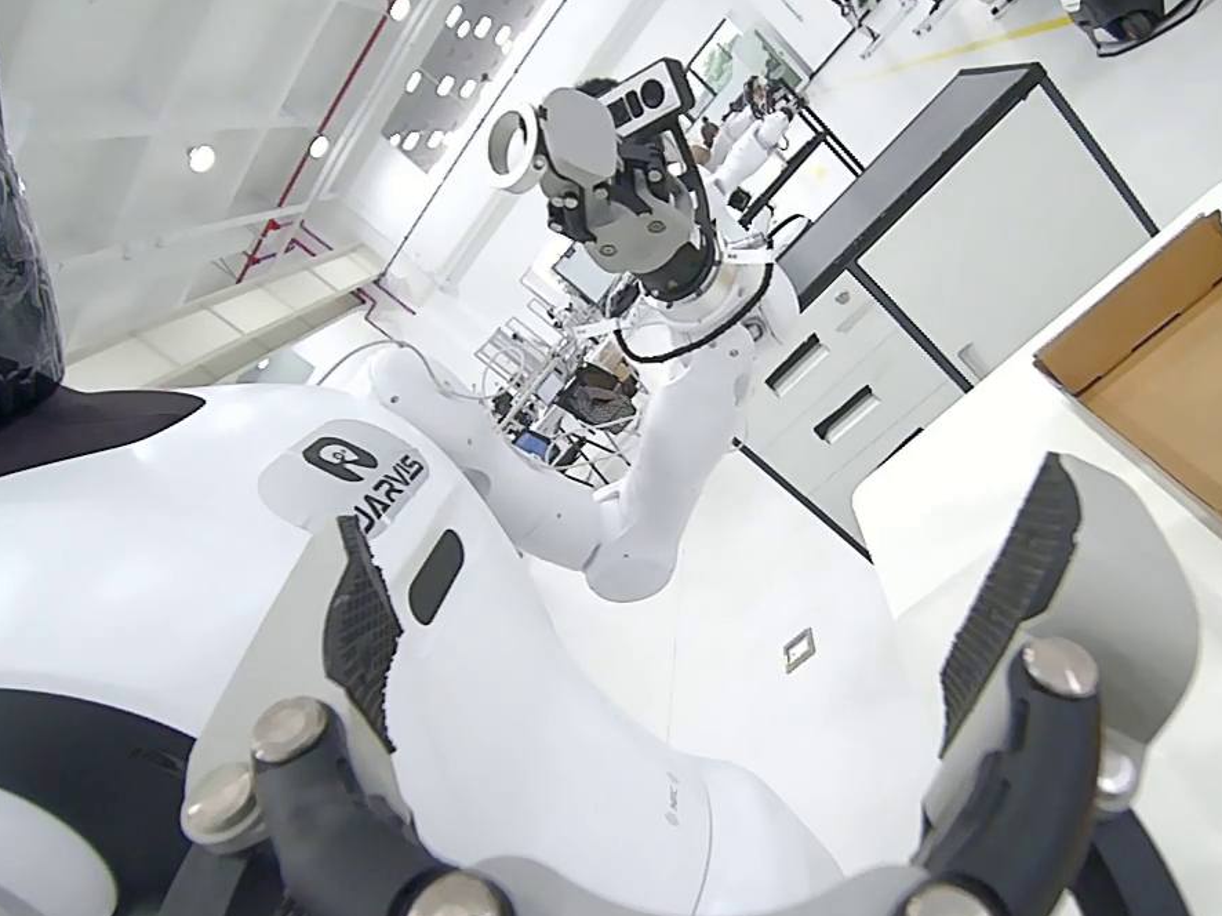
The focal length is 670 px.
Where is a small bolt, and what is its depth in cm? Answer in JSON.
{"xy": [293, 724], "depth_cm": 7.9}
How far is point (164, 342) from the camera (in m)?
4.57
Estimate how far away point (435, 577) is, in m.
0.35
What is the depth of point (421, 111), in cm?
527.4
